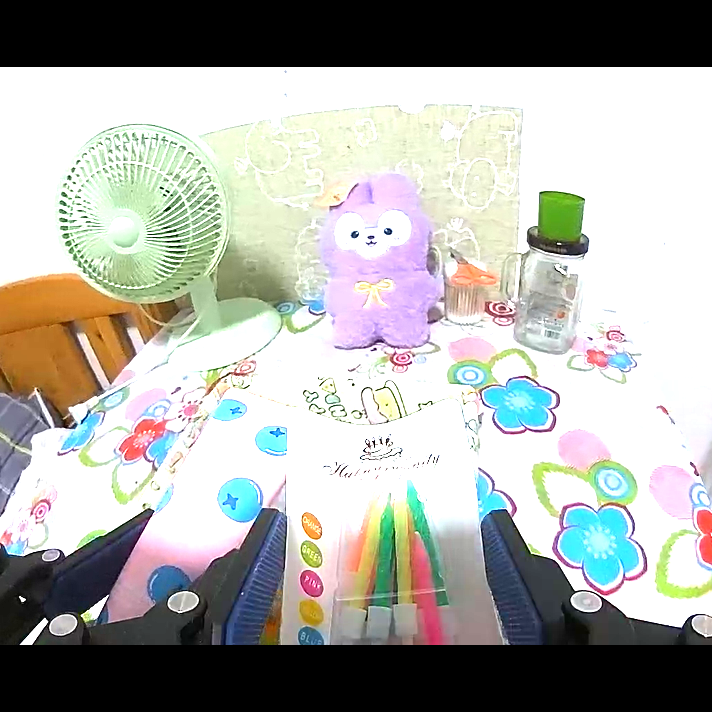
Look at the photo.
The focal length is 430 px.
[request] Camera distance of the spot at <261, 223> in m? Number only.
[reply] 0.604
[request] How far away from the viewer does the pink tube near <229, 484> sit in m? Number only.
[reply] 0.136
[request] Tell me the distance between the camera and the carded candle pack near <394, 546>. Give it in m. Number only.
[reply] 0.118
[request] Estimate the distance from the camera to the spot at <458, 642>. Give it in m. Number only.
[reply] 0.094
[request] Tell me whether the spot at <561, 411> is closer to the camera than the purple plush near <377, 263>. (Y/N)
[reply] Y
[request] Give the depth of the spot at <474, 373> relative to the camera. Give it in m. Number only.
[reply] 0.456
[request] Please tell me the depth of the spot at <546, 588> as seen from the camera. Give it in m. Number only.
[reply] 0.072
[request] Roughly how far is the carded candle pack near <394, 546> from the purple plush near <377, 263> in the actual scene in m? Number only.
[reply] 0.403
